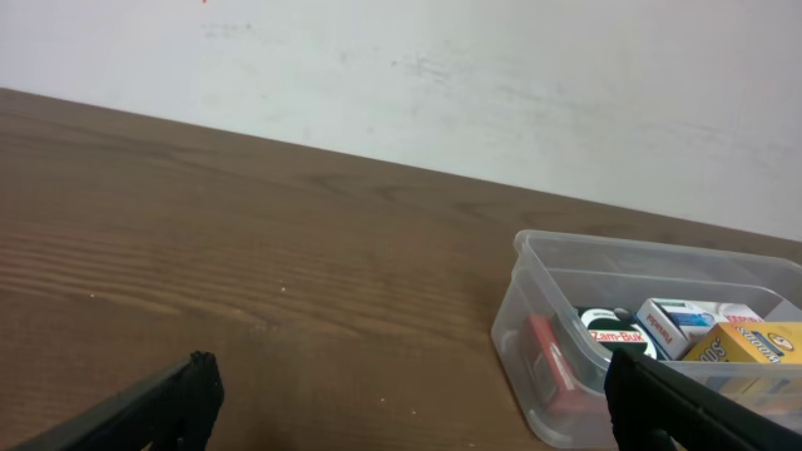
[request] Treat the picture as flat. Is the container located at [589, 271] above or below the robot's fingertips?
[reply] Above
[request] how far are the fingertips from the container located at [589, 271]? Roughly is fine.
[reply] Approximately 30 cm
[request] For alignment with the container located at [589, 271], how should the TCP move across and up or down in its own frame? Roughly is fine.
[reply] Right: 16 cm and down: 12 cm
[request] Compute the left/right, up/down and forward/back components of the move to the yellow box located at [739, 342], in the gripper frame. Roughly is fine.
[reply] Right: 23 cm, down: 12 cm and forward: 15 cm
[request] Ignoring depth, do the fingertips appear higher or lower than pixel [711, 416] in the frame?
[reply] Higher
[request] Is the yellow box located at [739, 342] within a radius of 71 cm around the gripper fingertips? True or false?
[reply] True
